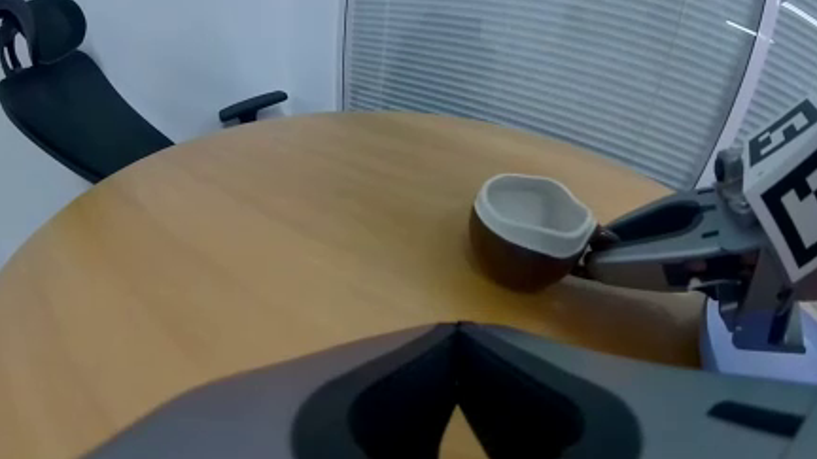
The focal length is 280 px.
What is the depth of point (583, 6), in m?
0.517
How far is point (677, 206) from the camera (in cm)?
18.7
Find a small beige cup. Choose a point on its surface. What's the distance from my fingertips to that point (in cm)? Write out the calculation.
Where the fingertips would meet: at (469, 320), depth ~ 11.0 cm
Small beige cup: at (532, 231), depth ~ 19.0 cm
Ahead = object depth - fingertip depth = 19.0 - 11.0 = 8.0 cm
Right of the fingertips ~ 4.9 cm
Down from the fingertips ~ -2.4 cm
Total distance = sqrt(ahead**2 + right**2 + down**2) = sqrt(8.0**2 + 4.9**2 + (-2.4)**2) = 9.7 cm
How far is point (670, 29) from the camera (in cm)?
44.9
